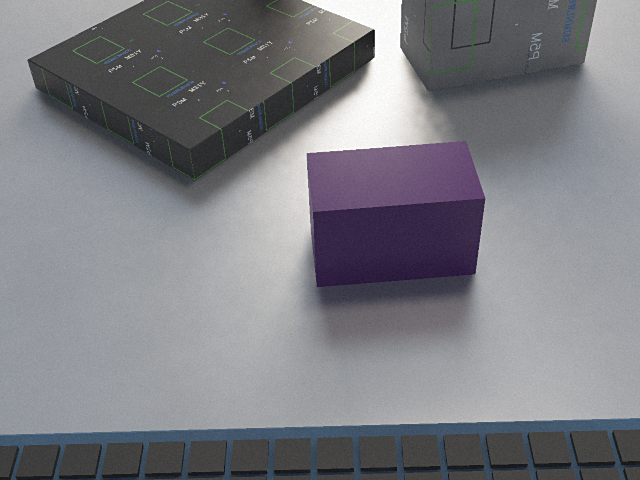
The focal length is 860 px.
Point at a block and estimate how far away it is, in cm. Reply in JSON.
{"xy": [394, 213], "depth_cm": 44.6}
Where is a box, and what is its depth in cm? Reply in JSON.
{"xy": [201, 72], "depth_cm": 59.6}
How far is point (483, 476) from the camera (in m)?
0.371
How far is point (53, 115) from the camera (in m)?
0.609
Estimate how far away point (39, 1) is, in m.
0.732
